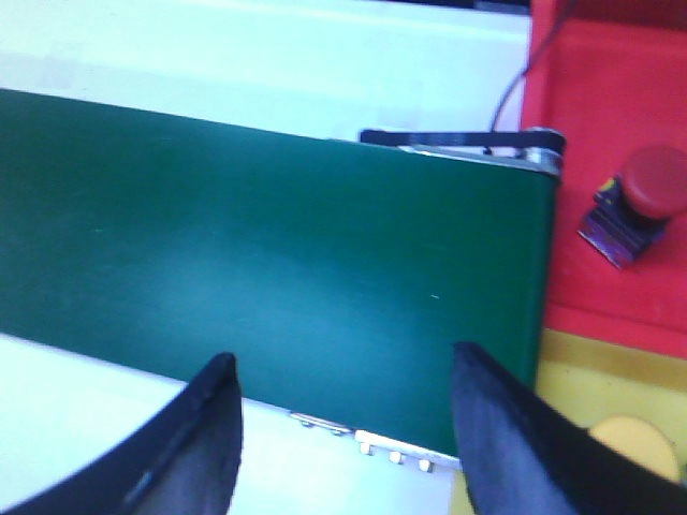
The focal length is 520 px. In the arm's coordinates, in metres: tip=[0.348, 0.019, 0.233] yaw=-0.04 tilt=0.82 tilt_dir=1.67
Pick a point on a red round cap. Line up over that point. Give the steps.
Red round cap: pixel (655, 172)
Spot straight below the gripper: (393, 444)
Offset right in the picture ~ 0.138 m
Offset up in the picture ~ 0.120 m
Picture right, in the arm's axes = (cos(yaw), sin(yaw)) = (cos(-0.04), sin(-0.04)) = (0.999, -0.040)
Picture up, in the arm's axes = (-sin(yaw), cos(yaw)) = (0.040, 0.999)
Move = offset right * picture right + offset up * picture up = 0.138 * (0.999, -0.040) + 0.120 * (0.040, 0.999) = (0.143, 0.114) m
New position = tip + move = (0.348, 0.019) + (0.143, 0.114) = (0.491, 0.133) m
Distance to move = sqrt(0.143**2 + 0.114**2) = 0.183 m
Lined up already (within 0.02 m)? 0.183 >= 0.02, so no
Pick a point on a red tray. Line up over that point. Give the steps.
Red tray: pixel (609, 85)
Spot straight below the gripper: (393, 444)
Offset right in the picture ~ 0.161 m
Offset up in the picture ~ 0.233 m
Picture right, in the arm's axes = (cos(yaw), sin(yaw)) = (cos(-0.04), sin(-0.04)) = (0.999, -0.040)
Picture up, in the arm's axes = (-sin(yaw), cos(yaw)) = (0.040, 0.999)
Move = offset right * picture right + offset up * picture up = 0.161 * (0.999, -0.040) + 0.233 * (0.040, 0.999) = (0.170, 0.226) m
New position = tip + move = (0.348, 0.019) + (0.170, 0.226) = (0.518, 0.245) m
Distance to move = sqrt(0.170**2 + 0.226**2) = 0.283 m
Lined up already (within 0.02 m)? 0.283 >= 0.02, so no
